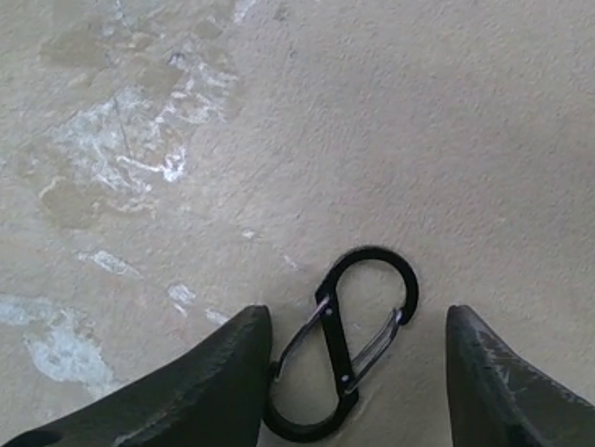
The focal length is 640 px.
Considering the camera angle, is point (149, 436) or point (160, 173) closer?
point (149, 436)

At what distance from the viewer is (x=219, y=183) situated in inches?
6.19

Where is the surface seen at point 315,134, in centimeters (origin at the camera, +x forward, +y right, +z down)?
(15.5, 0.5, -2.2)

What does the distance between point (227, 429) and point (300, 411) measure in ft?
0.161

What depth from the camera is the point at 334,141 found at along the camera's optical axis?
154mm

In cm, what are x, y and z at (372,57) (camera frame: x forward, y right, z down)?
(15.3, 1.8, -4.0)

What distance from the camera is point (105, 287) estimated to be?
0.161 metres

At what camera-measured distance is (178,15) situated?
158mm

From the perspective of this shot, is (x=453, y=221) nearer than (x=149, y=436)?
No

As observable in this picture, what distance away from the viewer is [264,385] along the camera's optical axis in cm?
14.2

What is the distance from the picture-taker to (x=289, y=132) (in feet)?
0.509

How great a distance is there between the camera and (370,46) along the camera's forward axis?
153 mm

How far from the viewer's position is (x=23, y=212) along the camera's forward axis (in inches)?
6.39

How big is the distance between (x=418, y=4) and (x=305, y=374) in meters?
0.094

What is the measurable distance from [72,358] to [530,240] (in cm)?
11.5

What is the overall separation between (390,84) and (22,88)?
0.088 metres
